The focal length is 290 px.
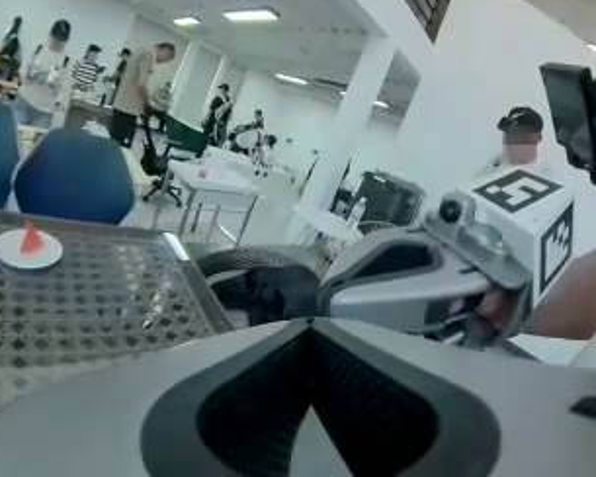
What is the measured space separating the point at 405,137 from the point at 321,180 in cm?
125.1

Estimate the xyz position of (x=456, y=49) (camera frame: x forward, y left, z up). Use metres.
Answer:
(2.788, -1.917, 2.172)

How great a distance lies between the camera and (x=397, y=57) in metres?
2.846

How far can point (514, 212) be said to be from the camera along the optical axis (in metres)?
0.193

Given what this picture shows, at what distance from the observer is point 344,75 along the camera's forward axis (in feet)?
15.475

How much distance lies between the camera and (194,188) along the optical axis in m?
2.026

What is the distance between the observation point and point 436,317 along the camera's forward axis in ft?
0.610

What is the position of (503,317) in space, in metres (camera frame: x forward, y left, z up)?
(0.193, -0.148, -0.063)

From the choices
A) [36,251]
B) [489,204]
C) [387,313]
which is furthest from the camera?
[36,251]

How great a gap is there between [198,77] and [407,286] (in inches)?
251.15

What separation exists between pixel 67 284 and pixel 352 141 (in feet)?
9.197

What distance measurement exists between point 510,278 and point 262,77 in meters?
6.514

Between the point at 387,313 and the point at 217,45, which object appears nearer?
the point at 387,313

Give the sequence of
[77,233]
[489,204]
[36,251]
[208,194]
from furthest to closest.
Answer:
[208,194], [77,233], [36,251], [489,204]

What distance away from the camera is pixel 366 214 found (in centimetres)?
284.9

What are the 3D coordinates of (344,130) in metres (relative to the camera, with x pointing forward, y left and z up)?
(2.806, -0.477, 1.083)

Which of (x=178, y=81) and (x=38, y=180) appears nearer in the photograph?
(x=38, y=180)

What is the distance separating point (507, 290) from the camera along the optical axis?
17.9 centimetres

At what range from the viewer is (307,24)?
11.085 feet

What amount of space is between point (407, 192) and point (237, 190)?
5.000ft

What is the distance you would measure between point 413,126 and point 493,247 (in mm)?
3518

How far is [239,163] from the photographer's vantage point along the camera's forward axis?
4.331 meters
